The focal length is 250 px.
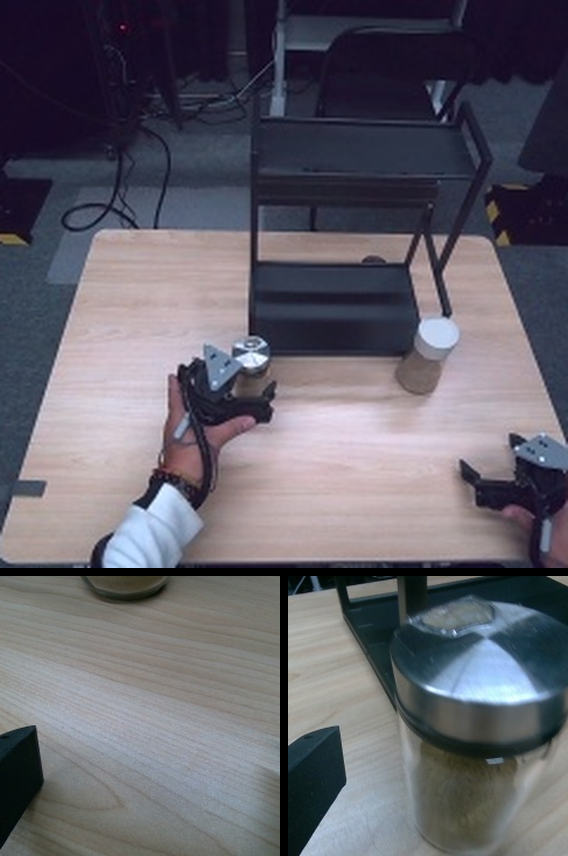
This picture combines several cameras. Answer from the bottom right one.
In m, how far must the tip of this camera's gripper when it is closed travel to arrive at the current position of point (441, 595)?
0.25

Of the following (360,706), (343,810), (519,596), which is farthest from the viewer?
(519,596)

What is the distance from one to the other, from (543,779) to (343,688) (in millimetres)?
176

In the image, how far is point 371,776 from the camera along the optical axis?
16.8 cm

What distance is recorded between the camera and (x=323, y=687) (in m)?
0.23

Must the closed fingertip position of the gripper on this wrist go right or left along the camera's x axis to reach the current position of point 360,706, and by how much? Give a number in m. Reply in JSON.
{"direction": "left", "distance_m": 0.071}

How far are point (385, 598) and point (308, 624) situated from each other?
95 millimetres

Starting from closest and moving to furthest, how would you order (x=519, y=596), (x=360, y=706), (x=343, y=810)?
(x=343, y=810), (x=360, y=706), (x=519, y=596)

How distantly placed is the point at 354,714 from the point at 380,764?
5.3cm

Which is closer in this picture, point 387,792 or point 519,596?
point 387,792

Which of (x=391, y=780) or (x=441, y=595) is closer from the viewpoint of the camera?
(x=391, y=780)

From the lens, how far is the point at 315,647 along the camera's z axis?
10.62 inches

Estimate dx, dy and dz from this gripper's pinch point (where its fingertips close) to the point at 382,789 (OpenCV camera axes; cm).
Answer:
(-4.5, 3.9, 4.9)

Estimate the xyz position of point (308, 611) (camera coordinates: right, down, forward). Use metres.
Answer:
(-0.149, -0.131, 0.325)

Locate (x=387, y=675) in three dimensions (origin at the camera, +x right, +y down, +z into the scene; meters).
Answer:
(-0.033, -0.033, 0.212)

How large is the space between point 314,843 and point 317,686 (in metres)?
0.13

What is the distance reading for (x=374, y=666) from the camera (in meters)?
0.23

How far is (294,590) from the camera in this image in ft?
5.68

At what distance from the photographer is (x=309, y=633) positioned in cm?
28.9

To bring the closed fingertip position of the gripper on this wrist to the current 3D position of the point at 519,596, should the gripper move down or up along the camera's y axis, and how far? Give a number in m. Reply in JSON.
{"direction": "up", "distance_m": 0.157}

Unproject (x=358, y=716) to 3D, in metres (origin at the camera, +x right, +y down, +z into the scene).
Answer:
(-0.054, 0.000, 0.203)

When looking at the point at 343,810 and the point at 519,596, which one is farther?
the point at 519,596

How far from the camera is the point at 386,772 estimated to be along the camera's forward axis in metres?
0.17

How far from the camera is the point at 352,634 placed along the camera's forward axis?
287 mm

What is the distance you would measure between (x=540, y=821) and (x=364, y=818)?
0.341ft

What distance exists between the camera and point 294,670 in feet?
0.80

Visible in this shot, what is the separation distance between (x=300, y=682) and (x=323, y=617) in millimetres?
123
